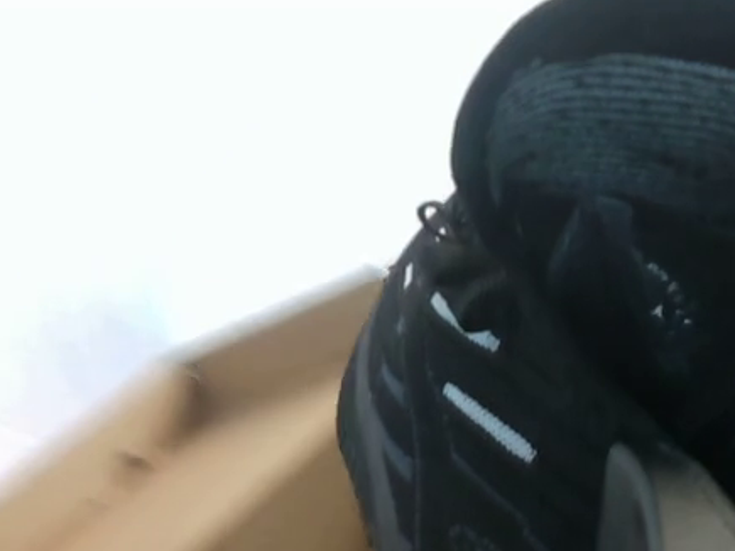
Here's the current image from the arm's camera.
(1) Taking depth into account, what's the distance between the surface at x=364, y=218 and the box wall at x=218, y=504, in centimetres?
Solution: About 36 centimetres, straight-line.
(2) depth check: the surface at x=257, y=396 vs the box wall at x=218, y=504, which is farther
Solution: My answer is the surface at x=257, y=396.
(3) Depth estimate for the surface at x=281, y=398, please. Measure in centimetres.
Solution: Looks like 51 centimetres.
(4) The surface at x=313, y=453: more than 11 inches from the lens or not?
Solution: Yes
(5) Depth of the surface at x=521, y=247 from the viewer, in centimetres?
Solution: I'd say 13 centimetres.
